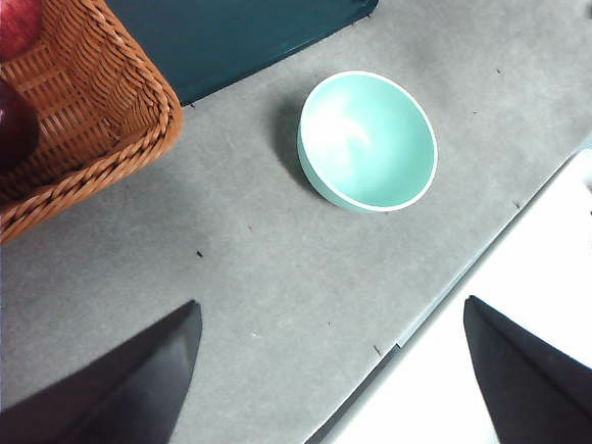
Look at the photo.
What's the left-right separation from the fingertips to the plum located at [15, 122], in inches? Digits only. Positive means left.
7
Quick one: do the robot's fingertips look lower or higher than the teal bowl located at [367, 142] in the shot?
lower
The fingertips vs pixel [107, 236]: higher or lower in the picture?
lower
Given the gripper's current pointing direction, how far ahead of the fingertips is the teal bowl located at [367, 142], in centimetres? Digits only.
32
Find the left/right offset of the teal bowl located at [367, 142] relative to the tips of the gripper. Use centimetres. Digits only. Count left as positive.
-3
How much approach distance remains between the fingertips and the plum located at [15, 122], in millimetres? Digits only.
161
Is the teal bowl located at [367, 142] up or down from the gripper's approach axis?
down
